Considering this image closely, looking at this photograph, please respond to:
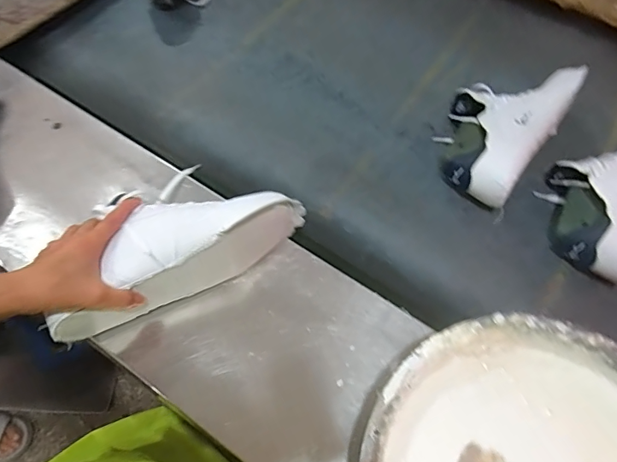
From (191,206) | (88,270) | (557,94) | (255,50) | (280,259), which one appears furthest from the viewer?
(255,50)

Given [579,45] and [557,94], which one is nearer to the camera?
[557,94]

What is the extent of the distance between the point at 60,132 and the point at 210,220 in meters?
0.359

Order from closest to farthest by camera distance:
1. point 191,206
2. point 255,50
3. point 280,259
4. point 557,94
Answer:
point 191,206 < point 280,259 < point 557,94 < point 255,50

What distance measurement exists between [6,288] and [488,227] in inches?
23.27

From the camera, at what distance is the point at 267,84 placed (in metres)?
0.748

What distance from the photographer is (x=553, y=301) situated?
0.571 metres

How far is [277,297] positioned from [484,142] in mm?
361

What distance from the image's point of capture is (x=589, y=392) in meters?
0.420

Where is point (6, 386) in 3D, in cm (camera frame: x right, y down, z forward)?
(-81.2, 41.8, 113.3)

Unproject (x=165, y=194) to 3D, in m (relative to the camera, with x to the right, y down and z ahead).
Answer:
(-0.196, -0.050, 0.587)

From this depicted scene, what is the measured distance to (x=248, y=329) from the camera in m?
0.511

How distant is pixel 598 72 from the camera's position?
2.581 ft

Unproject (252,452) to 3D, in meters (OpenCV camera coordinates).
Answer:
(-0.059, 0.236, 0.453)

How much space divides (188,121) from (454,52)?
1.669ft

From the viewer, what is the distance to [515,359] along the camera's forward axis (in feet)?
1.423

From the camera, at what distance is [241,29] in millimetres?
817

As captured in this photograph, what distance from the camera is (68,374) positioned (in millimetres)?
1203

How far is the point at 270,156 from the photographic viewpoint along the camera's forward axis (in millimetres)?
661

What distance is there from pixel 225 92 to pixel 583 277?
2.022 ft

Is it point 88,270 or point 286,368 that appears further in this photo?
point 286,368

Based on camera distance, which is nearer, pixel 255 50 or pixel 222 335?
pixel 222 335

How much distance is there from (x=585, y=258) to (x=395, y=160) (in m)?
0.290
